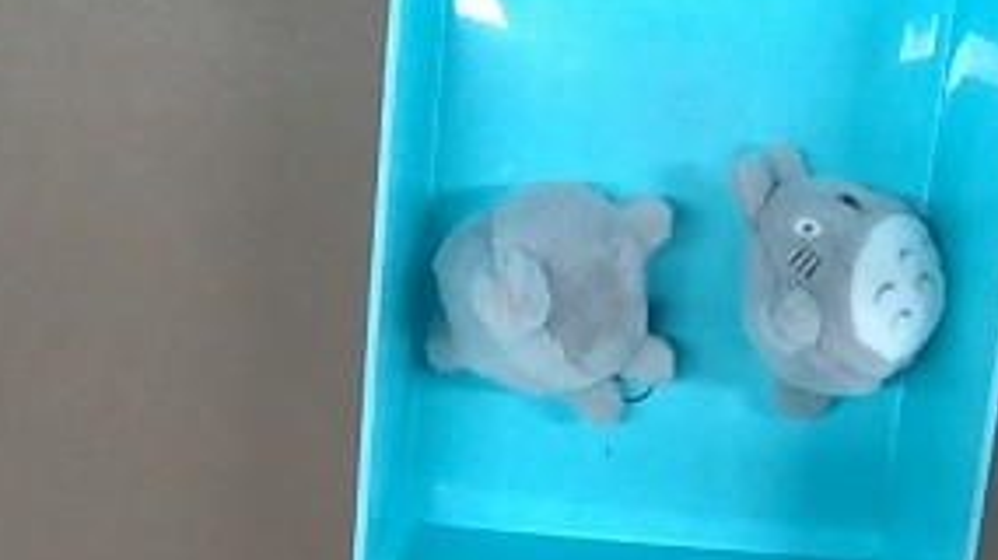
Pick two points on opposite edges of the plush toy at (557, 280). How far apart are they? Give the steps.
True span ≈ 8.7 cm
Opposite edges: (548, 393), (566, 184)
Span in the image = √((566 - 548)² + (393 - 184)²) = 210 px
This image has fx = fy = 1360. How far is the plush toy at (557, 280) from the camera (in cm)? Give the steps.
Depth = focal length × true span / span in the image = 1360 × 8.7 / 210 = 56.3 cm
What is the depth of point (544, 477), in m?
0.631
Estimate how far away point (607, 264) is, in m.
0.560
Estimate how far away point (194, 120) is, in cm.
59.9
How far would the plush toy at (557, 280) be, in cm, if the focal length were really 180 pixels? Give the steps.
Depth = focal length × true span / span in the image = 180 × 8.7 / 210 = 7.5 cm
